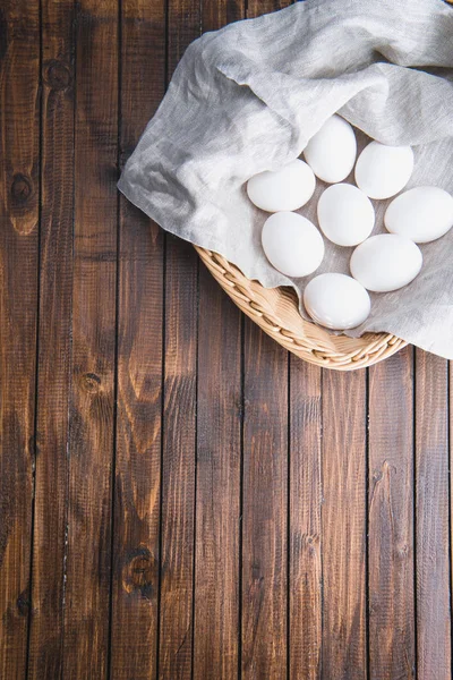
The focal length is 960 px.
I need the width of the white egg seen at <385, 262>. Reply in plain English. I'd put it at 4.6 cm.
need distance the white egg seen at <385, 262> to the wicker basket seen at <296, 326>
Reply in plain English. 8.7 cm
